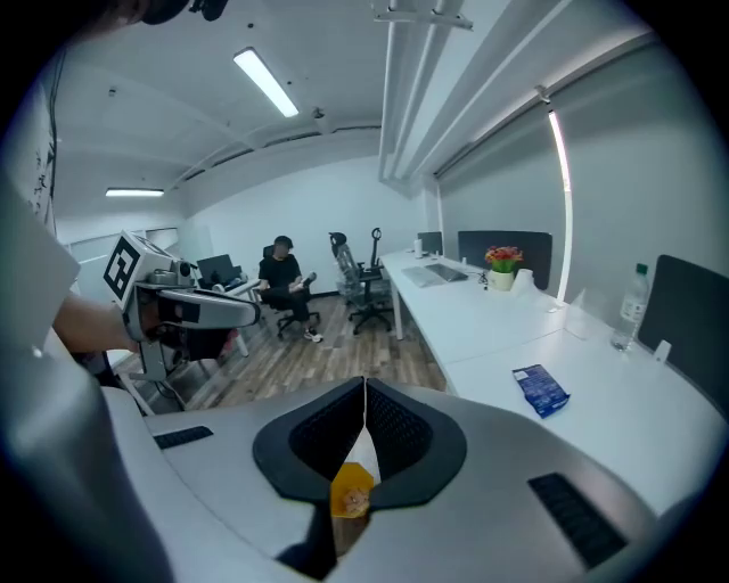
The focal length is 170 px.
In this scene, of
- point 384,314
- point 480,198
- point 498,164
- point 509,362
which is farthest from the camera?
point 384,314

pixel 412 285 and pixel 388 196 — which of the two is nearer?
pixel 412 285

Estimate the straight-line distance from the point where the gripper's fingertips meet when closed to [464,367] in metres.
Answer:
0.33

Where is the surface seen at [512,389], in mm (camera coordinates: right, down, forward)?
(276, 178, 240)

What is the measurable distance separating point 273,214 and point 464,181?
10.500 feet

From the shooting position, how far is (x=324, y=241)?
311.4 cm

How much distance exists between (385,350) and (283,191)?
330.3 centimetres

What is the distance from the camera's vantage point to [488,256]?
67.2 centimetres

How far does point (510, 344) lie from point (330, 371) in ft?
4.56

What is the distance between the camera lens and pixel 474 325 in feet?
1.54

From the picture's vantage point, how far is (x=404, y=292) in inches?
33.55

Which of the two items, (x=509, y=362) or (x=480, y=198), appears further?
(x=480, y=198)

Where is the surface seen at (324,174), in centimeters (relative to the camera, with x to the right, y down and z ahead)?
(-74.0, -221.4, 276.1)

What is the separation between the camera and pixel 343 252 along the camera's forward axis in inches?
76.79

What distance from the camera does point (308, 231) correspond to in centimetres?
306.5

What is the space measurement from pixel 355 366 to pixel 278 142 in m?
4.14

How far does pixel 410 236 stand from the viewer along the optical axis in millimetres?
3023

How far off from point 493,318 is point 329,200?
319.2 centimetres

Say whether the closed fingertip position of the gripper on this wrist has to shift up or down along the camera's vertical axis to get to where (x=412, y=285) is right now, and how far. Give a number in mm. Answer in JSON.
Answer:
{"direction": "up", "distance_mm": 107}

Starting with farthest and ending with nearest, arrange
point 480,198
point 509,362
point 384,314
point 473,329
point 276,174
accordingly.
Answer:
point 276,174, point 384,314, point 480,198, point 473,329, point 509,362

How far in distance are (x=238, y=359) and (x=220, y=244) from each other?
115.15 inches

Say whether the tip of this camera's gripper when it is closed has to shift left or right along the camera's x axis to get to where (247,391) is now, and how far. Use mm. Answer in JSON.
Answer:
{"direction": "left", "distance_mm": 1033}

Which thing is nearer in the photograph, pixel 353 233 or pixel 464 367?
pixel 464 367

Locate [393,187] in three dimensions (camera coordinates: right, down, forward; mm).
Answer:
(527, -1951, 2808)

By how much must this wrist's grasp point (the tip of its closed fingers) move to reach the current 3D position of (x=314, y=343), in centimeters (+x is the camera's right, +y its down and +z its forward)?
(-56.4, 50.6, 181.2)

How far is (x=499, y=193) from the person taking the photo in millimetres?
983

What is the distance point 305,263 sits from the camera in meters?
3.24
